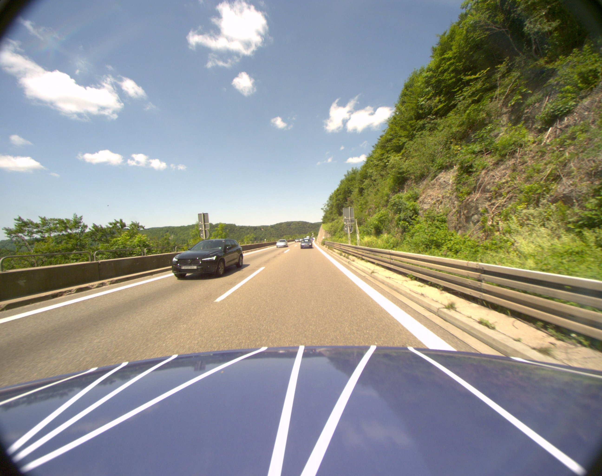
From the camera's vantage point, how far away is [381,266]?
8.59 metres

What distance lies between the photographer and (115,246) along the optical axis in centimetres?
1434

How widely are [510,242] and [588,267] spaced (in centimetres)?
325

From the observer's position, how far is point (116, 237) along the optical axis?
16.1m

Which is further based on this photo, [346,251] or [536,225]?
[346,251]

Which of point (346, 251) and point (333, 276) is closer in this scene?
point (333, 276)

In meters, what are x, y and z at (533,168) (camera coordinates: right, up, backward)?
(8.20, 2.55, -7.49)

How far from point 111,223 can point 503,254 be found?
2295cm

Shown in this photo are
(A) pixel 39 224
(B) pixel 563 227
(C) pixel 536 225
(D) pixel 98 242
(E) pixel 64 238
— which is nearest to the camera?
(B) pixel 563 227

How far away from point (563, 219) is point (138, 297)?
38.6ft

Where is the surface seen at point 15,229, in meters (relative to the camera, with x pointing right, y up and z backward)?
(-17.29, 0.63, -12.76)

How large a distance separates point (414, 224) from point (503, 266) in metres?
6.83

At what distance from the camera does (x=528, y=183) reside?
7306mm

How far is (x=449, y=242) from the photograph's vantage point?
9.06 metres

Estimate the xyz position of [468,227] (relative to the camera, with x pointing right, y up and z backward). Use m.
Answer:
(7.57, 0.58, -9.64)

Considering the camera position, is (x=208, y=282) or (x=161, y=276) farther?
(x=161, y=276)

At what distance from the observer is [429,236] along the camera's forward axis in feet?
30.7

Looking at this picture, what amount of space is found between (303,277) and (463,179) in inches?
367

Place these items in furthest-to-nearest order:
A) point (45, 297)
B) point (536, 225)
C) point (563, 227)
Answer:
point (45, 297), point (536, 225), point (563, 227)

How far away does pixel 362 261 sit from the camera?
468 inches

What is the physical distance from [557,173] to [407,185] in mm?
11751

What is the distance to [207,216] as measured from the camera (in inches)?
673

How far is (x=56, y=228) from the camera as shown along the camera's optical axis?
14.6m
